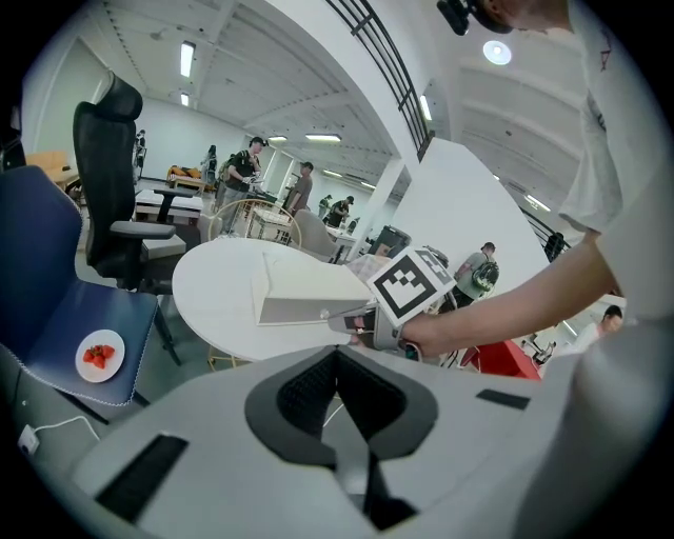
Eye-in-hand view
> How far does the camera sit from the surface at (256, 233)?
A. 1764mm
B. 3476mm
A
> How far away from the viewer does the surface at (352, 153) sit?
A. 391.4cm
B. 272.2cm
A
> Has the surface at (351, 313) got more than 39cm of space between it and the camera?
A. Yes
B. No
B
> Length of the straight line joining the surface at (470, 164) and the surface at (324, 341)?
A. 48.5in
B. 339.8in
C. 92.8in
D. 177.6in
D
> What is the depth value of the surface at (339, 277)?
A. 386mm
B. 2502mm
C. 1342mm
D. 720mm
A
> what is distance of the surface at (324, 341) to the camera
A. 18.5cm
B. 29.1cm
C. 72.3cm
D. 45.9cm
B
